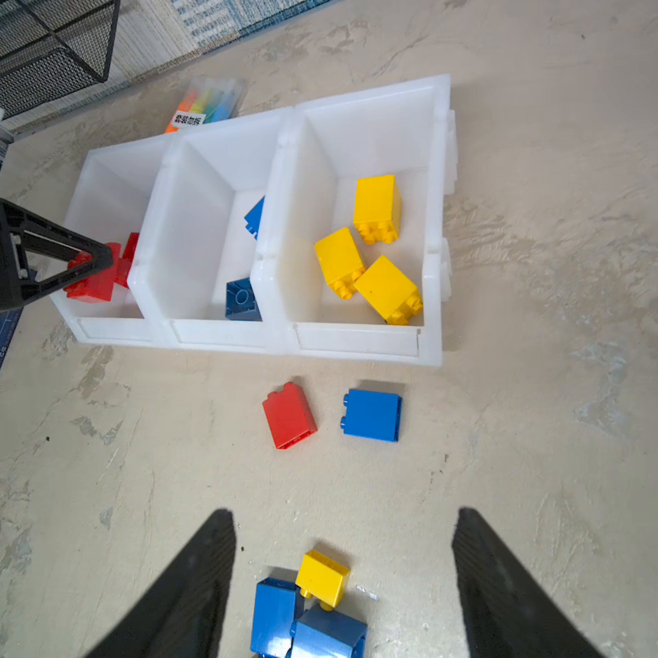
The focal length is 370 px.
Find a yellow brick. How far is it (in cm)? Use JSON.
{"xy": [377, 199], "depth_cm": 29.6}
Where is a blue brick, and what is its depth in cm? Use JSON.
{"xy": [330, 634], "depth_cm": 22.8}
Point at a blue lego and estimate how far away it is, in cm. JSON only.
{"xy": [374, 409], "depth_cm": 27.1}
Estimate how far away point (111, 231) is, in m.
0.399
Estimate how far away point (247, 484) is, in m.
0.306
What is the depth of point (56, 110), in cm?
59.3
